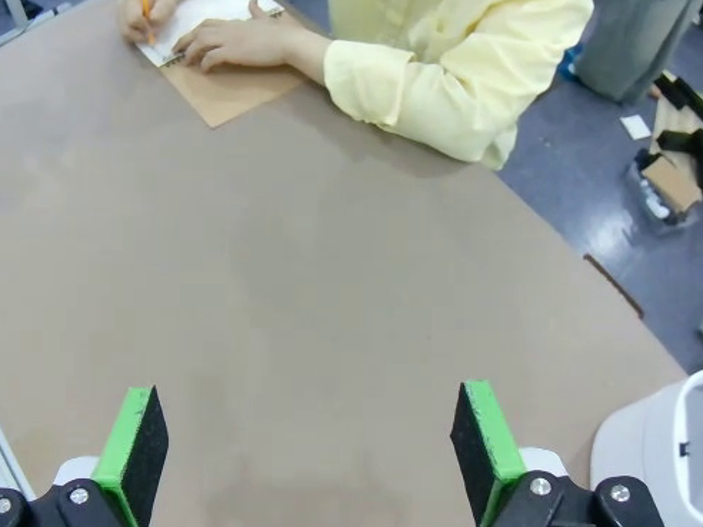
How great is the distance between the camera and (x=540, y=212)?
173.0cm

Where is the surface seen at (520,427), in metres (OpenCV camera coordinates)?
(0.162, 0.156, 0.461)

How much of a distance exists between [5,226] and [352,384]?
16.63 inches

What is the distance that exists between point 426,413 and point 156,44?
22.98 inches

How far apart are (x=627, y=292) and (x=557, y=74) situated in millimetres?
1048

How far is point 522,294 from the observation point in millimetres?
526

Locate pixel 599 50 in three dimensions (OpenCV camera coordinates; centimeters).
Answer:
(105.2, -87.9, 187.9)

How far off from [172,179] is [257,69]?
0.652ft

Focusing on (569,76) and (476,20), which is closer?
(476,20)

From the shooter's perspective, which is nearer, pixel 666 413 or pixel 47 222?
pixel 666 413

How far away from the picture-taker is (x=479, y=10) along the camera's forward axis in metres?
0.55

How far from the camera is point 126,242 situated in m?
0.50

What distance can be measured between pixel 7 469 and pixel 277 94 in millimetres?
576

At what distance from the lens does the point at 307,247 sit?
52.3cm

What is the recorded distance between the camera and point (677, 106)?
2076 millimetres

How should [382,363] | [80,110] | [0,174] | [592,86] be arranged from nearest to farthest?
[382,363] < [0,174] < [80,110] < [592,86]

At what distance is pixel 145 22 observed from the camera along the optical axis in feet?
1.98

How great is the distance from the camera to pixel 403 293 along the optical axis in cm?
51.3

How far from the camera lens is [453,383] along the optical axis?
0.47 metres

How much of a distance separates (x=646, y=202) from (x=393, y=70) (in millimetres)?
1547

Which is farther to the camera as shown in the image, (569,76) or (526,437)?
(569,76)

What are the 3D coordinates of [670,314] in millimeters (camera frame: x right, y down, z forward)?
(1139, 186, 1600)

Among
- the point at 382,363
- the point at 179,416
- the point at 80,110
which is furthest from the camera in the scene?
the point at 80,110
